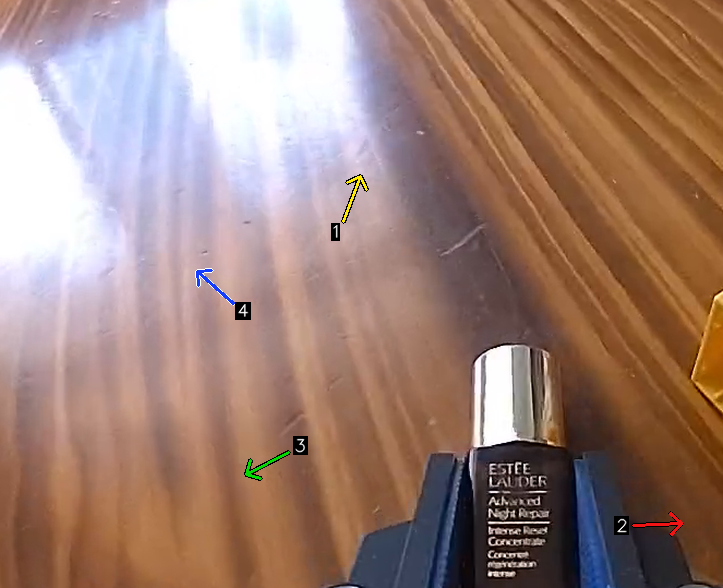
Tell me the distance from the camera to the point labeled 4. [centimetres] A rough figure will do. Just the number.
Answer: 20
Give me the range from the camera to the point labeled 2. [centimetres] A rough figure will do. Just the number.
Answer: 12
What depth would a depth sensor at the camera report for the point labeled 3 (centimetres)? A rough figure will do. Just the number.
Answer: 15
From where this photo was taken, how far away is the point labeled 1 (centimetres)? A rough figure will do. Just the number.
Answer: 21
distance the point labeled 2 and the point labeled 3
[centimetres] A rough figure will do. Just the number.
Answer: 10
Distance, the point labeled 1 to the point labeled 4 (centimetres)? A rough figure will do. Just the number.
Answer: 6
